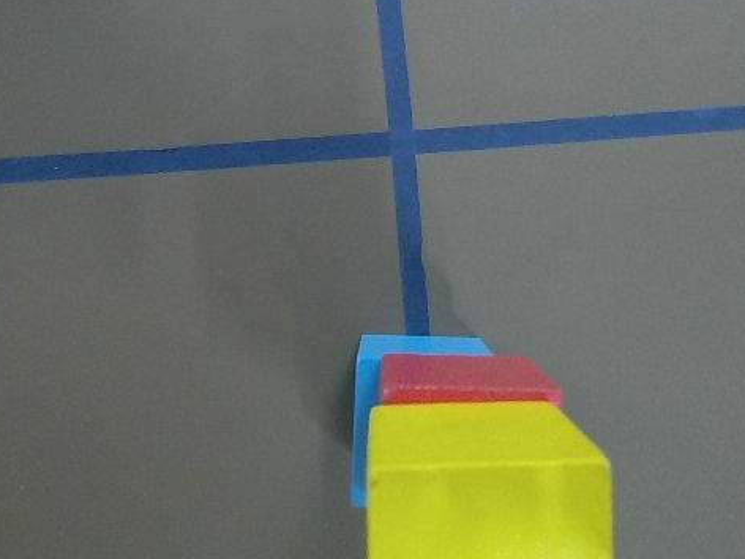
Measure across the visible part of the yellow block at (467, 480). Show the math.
Real size: about 5.3 cm
Edges: (368, 480), (610, 480)
Size in pixels = 610 - 368 = 242 px
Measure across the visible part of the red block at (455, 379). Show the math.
Real size: about 5.1 cm
Edges: (381, 378), (553, 381)
Size in pixels = sqrt((553 - 381)^2 + (381 - 378)^2) = 172 px
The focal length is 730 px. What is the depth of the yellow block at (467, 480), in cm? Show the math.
Depth = focal length * real size / size in pixels = 730 * 5.3 / 242 = 16.0 cm
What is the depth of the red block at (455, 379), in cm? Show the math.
Depth = focal length * real size / size in pixels = 730 * 5.1 / 172 = 21.6 cm
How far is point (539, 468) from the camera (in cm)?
16.2
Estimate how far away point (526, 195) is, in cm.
30.4
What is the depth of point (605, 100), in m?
0.307
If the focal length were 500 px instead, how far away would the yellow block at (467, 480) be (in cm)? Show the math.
Depth = focal length * real size / size in pixels = 500 * 5.3 / 242 = 11.0 cm
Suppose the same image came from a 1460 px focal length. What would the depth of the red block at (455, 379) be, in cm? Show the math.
Depth = focal length * real size / size in pixels = 1460 * 5.1 / 172 = 43.3 cm
